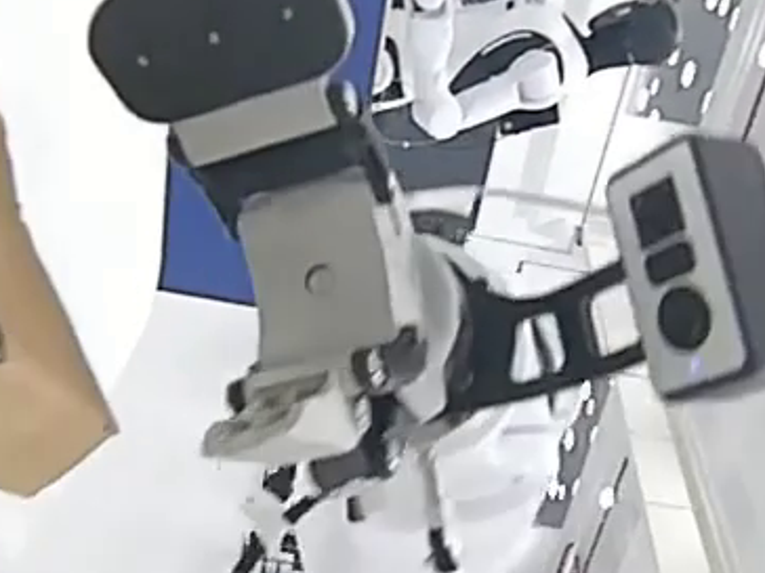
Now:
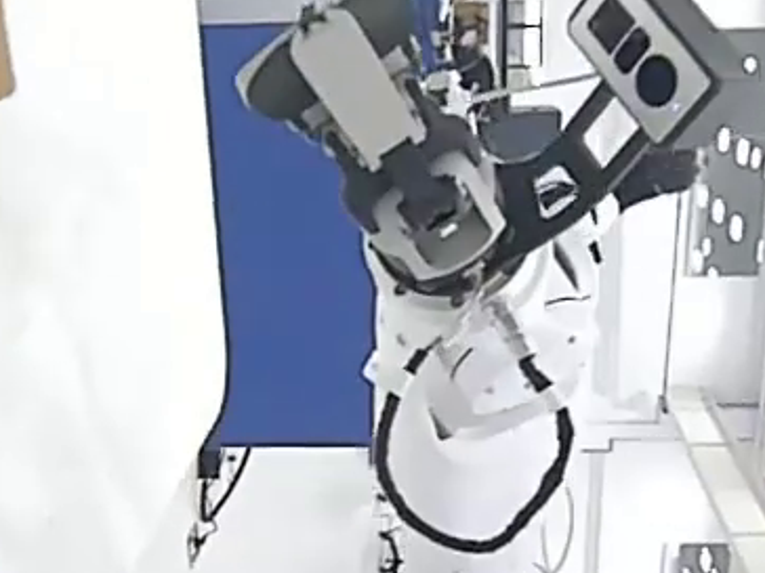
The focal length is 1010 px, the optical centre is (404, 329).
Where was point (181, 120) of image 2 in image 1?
hidden
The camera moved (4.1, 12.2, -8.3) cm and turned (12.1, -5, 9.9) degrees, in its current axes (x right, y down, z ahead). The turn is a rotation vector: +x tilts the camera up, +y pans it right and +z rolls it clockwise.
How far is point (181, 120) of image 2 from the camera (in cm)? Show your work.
Match in image 1: hidden, so can't triangulate
Depth by eye ≈ 73.2 cm
